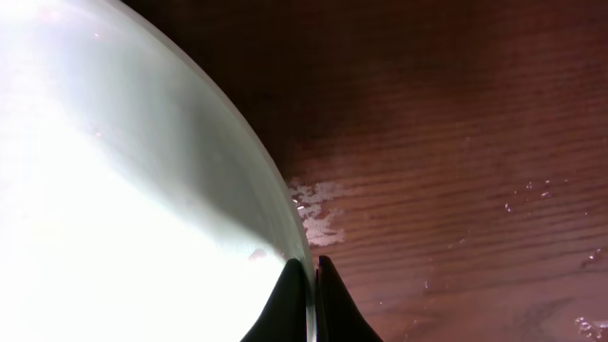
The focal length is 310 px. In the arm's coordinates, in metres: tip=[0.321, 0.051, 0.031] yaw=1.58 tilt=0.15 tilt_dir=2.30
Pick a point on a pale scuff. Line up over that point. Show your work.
Pale scuff: pixel (318, 205)
Going straight down, the gripper lands at: (290, 217)
Gap right in the picture ≈ 0.012 m
Gap up in the picture ≈ 0.005 m
Picture right, in the arm's axes = (cos(yaw), sin(yaw)) = (cos(1.58), sin(1.58)) = (-0.009, 1.000)
Picture up, in the arm's axes = (-sin(yaw), cos(yaw)) = (-1.000, -0.009)
Move = gap right × picture right + gap up × picture up = 0.012 × (-0.009, 1.000) + 0.005 × (-1.000, -0.009) = (-0.005, 0.012) m
Goal = tip + move = (0.321, 0.051) + (-0.005, 0.012) = (0.316, 0.063) m
Length of the move = √((-0.005)² + 0.012²) = 0.013 m
Lined up to begin with (within 0.02 m)? 0.013 < 0.02, so yes
